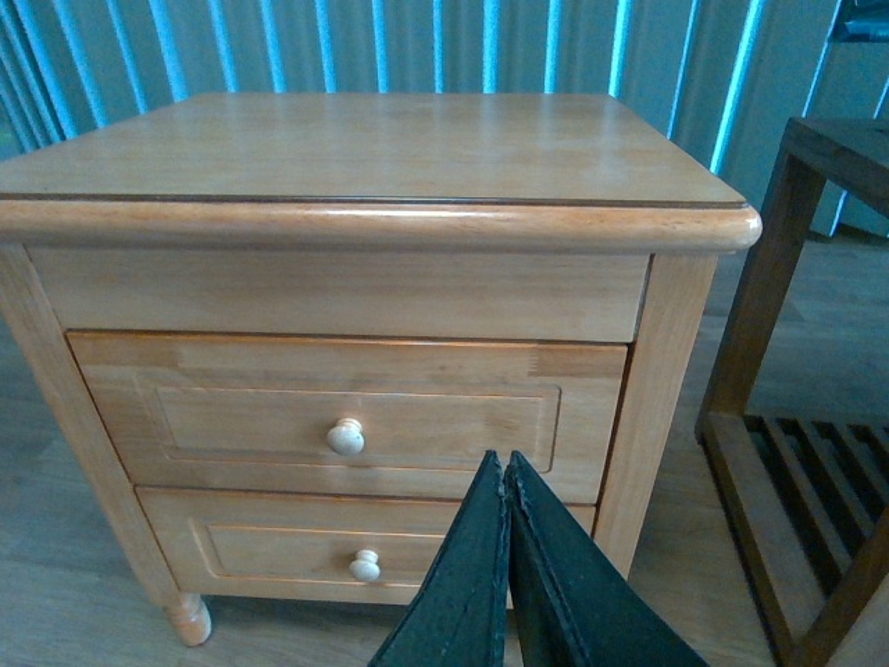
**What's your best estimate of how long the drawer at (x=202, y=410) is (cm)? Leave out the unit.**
36.0

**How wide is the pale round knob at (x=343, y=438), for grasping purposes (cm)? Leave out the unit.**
2.4

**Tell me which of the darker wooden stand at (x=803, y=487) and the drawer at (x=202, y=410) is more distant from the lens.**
darker wooden stand

